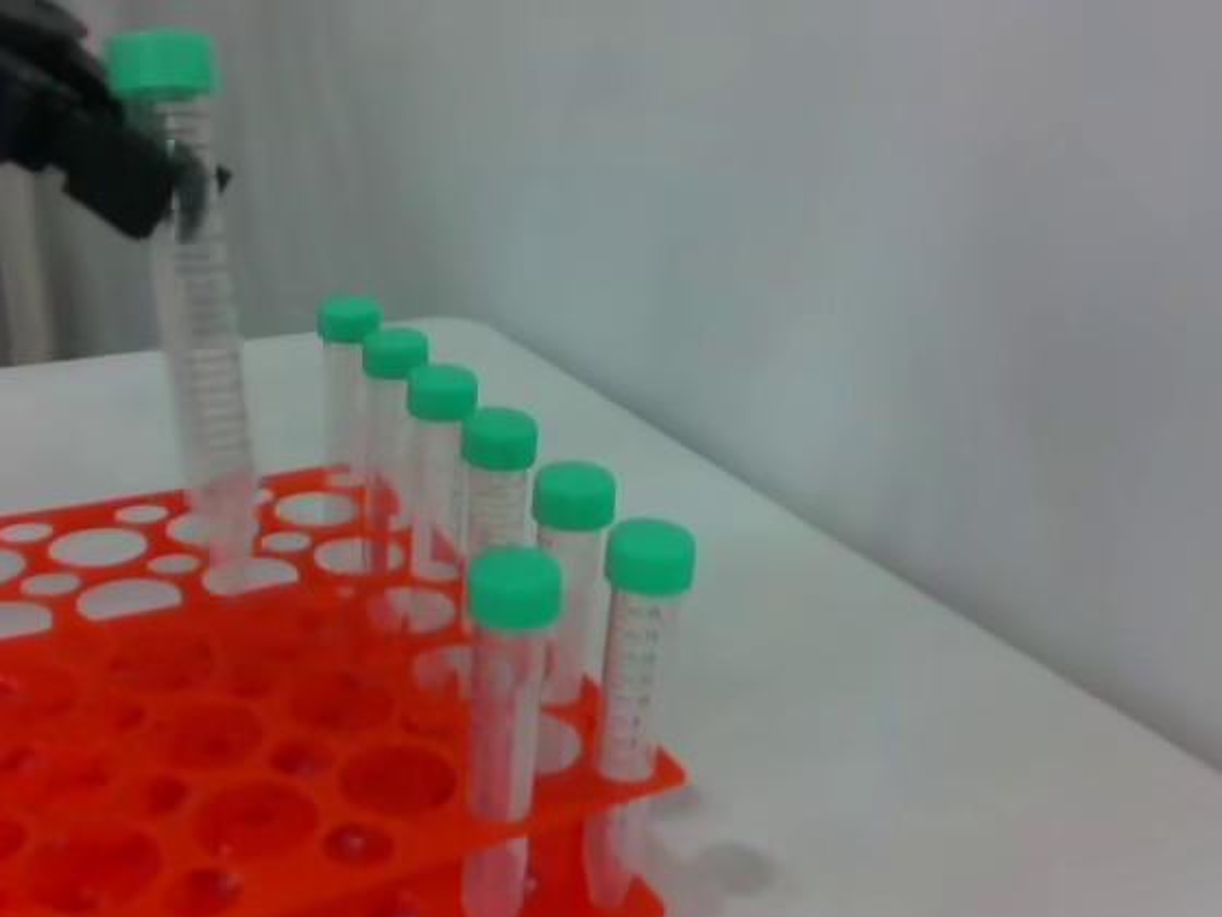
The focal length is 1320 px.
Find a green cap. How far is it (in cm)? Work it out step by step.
Pixel: (511, 579)
Endpoints: (468, 588), (559, 588)
Apparent size = 559 − 468 = 91 px
Physical size ≈ 2.1 cm
Distance from the camera = focal length × physical size / apparent size = 1320 × 2.1 / 91 = 30.5 cm
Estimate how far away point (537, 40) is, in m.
0.719
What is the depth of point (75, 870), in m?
0.345
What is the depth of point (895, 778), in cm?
46.3
